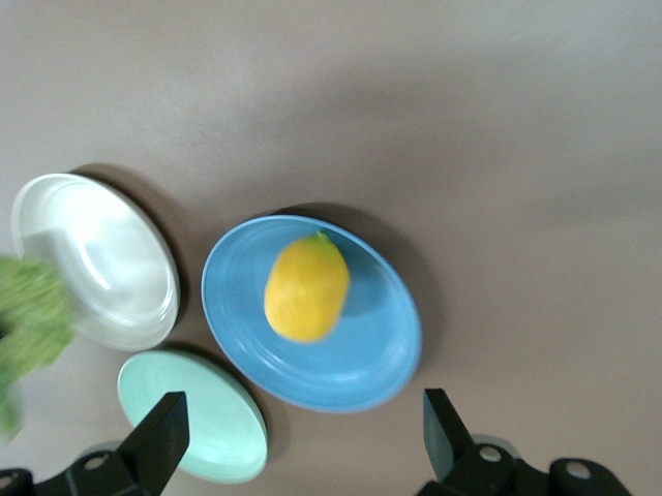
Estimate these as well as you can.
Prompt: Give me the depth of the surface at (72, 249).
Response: Around 43 cm.

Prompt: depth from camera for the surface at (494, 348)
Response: Depth: 33 cm.

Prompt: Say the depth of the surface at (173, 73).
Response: It's 32 cm away.

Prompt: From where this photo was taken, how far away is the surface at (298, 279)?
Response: I'd estimate 29 cm.

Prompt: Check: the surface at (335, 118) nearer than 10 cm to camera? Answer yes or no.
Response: no

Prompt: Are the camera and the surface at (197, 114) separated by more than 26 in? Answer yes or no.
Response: no

